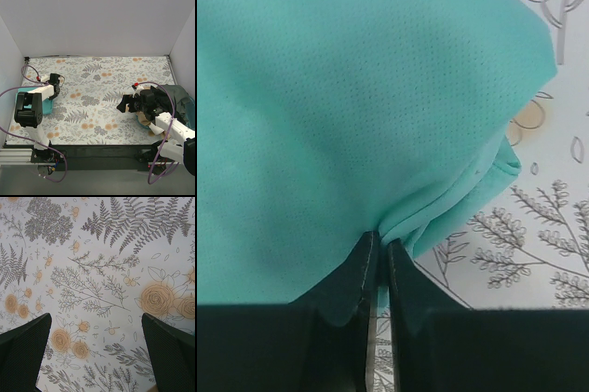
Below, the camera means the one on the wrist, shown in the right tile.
the surface at (552,232) z-depth (cm) = 15.0
depth at the teal t-shirt near (279,113) (cm) = 14.7
range the surface at (210,281) to the teal t-shirt near (279,113) (cm) = 8.1
camera range to the surface at (344,45) (cm) = 13.9
3D distance between the surface at (479,302) and the surface at (344,45) (cm) = 11.9
the surface at (210,281) camera distance (cm) = 16.0
the surface at (479,302) vs the surface at (475,39) nearer = surface at (475,39)
distance between the surface at (475,39) and the surface at (357,172) (cm) = 6.8
